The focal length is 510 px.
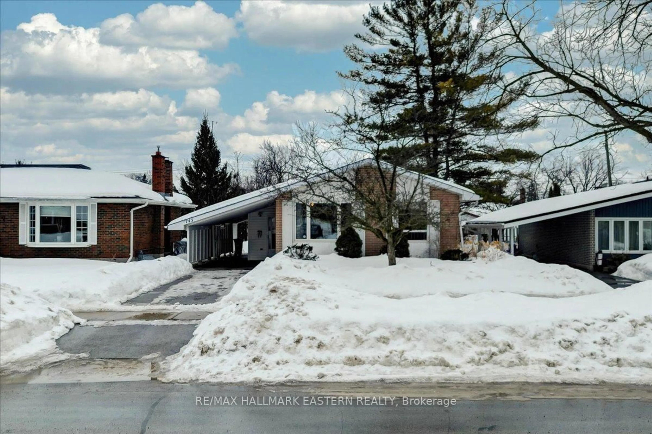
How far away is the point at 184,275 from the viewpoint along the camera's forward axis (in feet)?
62.5

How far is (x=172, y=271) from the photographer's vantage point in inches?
725

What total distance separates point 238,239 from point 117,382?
2590cm

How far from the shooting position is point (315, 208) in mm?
18734

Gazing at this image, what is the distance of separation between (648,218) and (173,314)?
19.7m

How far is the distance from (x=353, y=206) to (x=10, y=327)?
409 inches

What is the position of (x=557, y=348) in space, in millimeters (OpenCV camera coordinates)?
(3401, 1939, 7438)

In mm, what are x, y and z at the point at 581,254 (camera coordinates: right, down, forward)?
(11291, 1665, 22438)

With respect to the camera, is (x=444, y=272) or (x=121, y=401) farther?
(x=444, y=272)

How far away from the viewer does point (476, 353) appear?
7.31 meters

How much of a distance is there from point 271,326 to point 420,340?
90.6 inches

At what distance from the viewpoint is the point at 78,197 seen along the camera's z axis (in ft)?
64.9

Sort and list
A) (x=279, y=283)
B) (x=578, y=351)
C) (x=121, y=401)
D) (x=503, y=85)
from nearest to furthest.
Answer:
(x=121, y=401), (x=578, y=351), (x=279, y=283), (x=503, y=85)

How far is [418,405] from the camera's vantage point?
19.5ft

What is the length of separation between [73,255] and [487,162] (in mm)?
22523

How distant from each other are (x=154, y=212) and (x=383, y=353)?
18418 millimetres

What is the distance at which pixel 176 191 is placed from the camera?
46.8 metres

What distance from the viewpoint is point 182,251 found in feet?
87.0

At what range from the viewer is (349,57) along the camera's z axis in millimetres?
30281

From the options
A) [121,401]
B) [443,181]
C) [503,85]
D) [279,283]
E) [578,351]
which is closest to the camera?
[121,401]

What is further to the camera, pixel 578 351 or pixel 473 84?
pixel 473 84

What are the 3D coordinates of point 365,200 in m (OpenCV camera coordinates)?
(1.25, -0.54, 16.06)

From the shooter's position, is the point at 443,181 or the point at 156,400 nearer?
the point at 156,400
